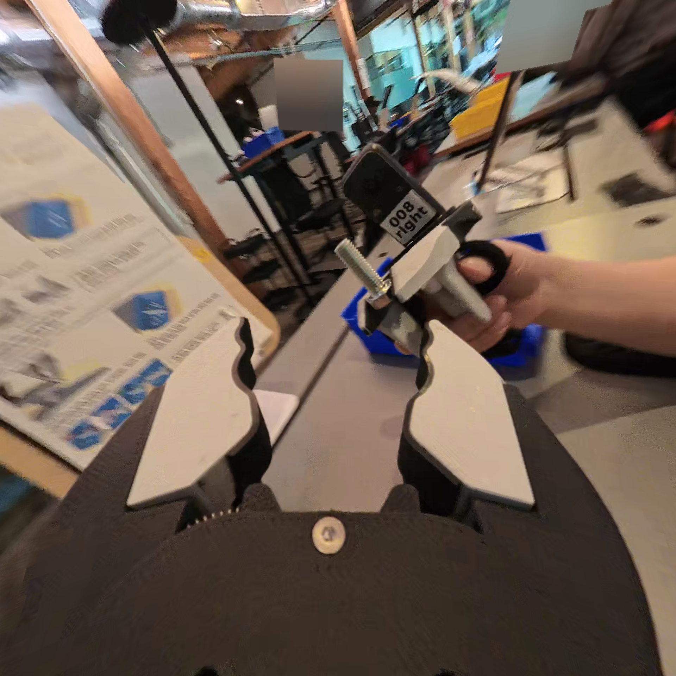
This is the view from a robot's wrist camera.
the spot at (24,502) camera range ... 220.0 centimeters
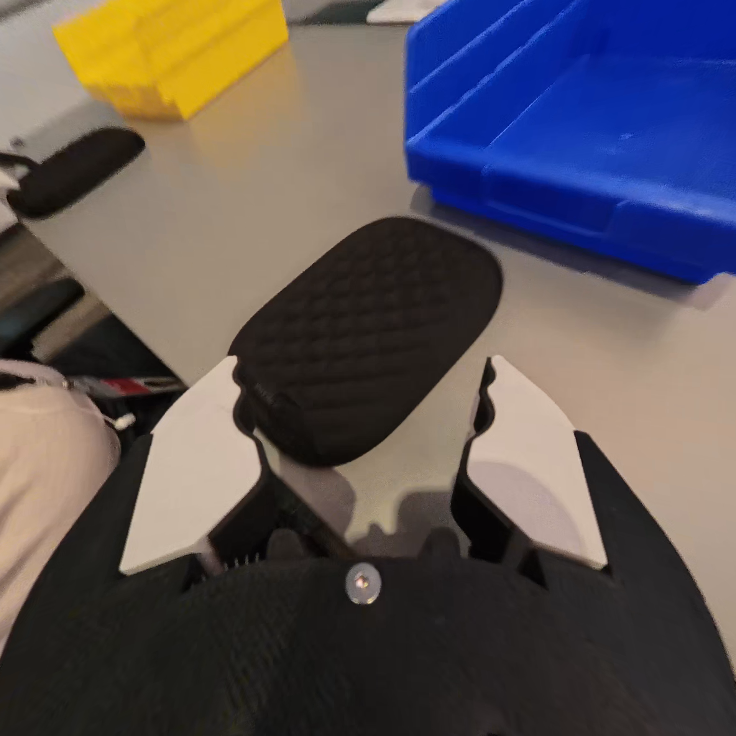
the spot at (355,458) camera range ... 16.6 centimeters
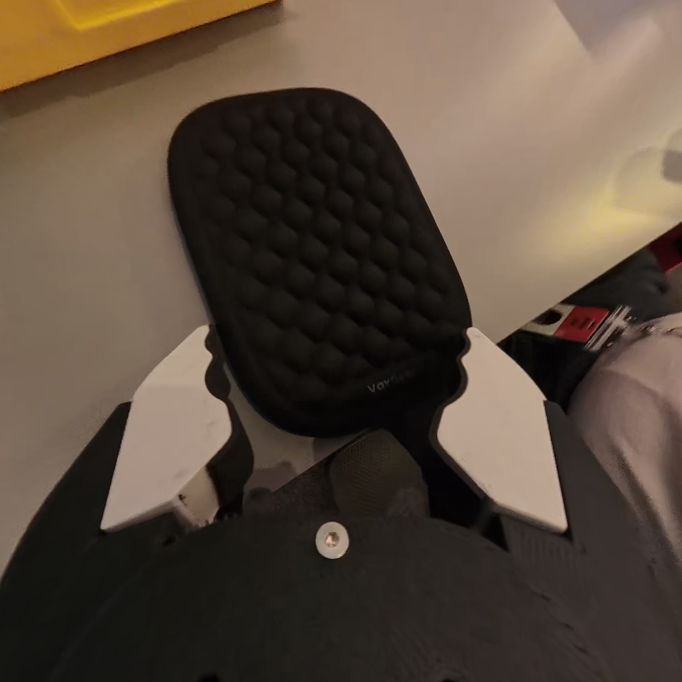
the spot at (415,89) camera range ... 19.4 centimeters
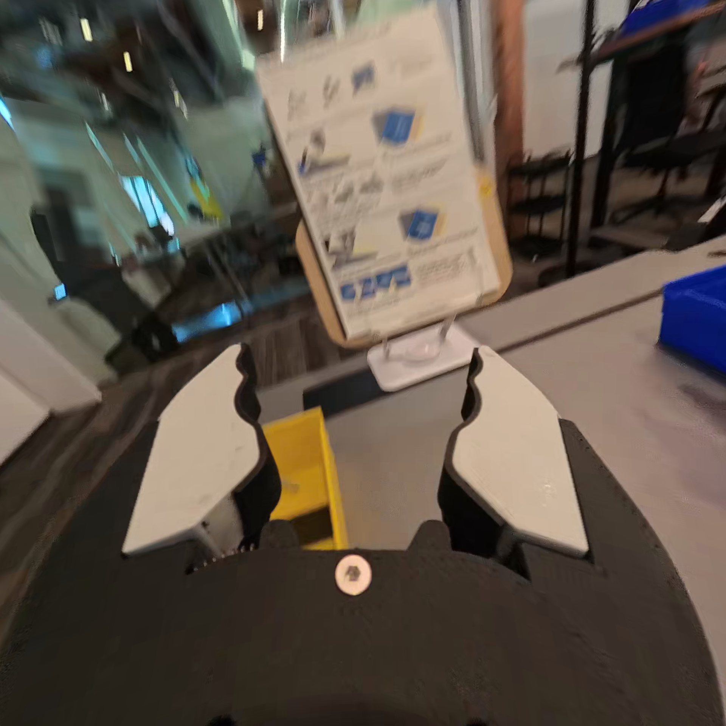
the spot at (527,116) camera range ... 416.7 centimeters
